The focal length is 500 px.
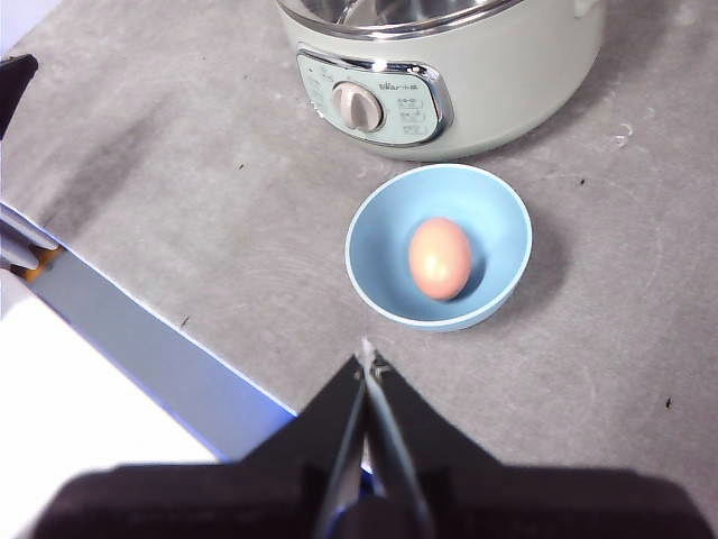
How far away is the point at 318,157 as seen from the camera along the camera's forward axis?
464mm

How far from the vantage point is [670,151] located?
1.222ft

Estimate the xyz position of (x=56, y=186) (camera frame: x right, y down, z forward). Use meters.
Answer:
(-0.332, -0.086, 0.541)

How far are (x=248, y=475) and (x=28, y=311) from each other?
1.693 feet

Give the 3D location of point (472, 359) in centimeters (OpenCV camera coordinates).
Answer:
(7.0, 6.2, 34.0)

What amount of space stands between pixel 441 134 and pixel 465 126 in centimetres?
1.7

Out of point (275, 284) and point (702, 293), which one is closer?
point (702, 293)

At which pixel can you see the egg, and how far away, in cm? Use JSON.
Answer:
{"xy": [440, 256], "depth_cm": 33.8}

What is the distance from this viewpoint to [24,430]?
410 millimetres

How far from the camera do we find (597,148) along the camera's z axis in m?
0.389

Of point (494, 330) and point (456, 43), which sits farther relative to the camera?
point (494, 330)

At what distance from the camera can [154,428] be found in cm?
38.5

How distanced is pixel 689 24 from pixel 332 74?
1.011ft

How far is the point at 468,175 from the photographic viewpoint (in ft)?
1.147

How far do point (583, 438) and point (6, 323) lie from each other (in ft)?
1.632

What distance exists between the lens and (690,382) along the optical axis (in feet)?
0.985

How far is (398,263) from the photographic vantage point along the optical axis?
0.372 m
